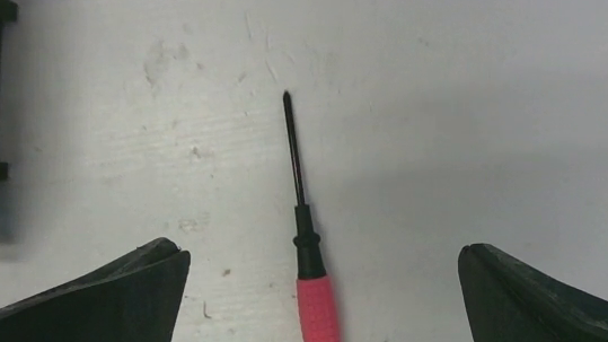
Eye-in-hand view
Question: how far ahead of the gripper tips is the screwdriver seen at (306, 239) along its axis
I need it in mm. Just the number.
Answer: 77

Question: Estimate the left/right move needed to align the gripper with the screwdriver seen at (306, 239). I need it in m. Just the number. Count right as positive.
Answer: -0.011

